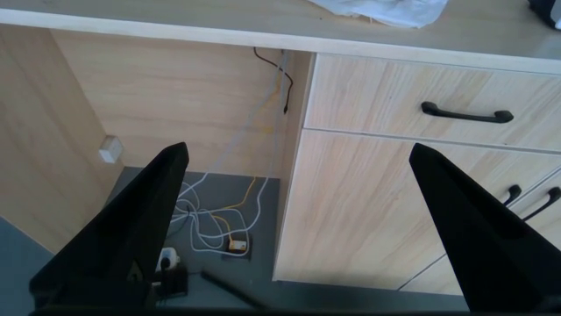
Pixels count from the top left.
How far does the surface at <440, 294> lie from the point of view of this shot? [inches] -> Roughly 41.5 inches.
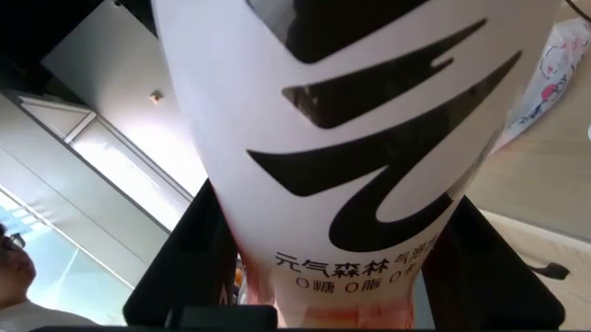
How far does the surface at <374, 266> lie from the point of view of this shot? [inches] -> Roughly 3.0 inches.
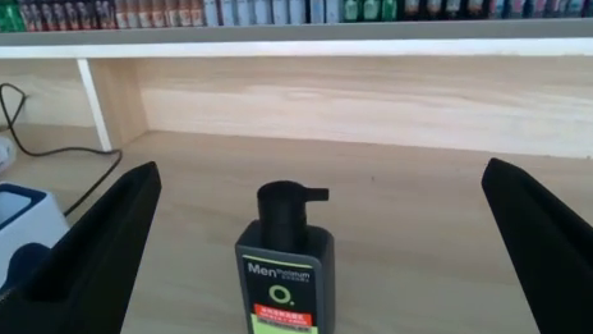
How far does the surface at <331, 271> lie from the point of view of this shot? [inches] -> Roughly 11.9 inches.
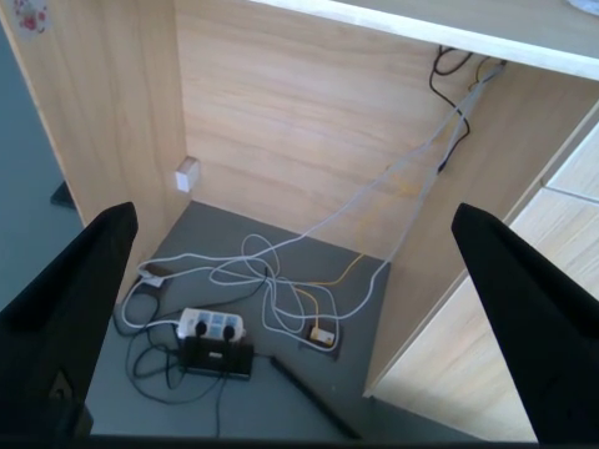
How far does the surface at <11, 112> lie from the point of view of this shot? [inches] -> Roughly 62.1 inches.
